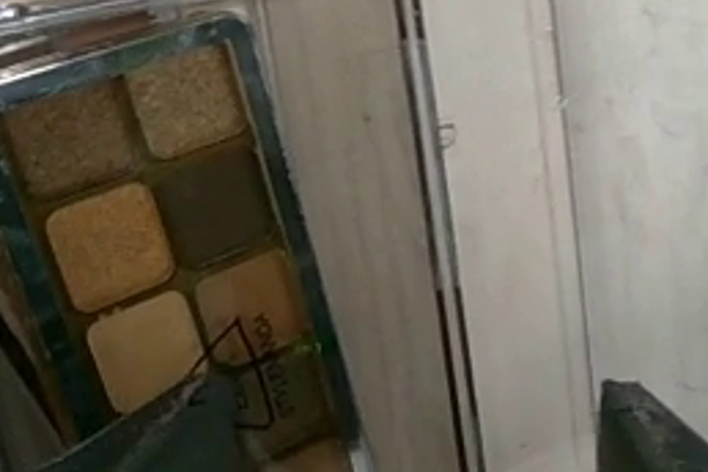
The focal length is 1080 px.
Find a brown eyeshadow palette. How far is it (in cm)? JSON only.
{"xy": [130, 171], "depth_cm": 18.6}
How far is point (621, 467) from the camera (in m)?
0.124
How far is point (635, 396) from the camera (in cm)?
13.4
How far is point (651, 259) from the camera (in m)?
0.266
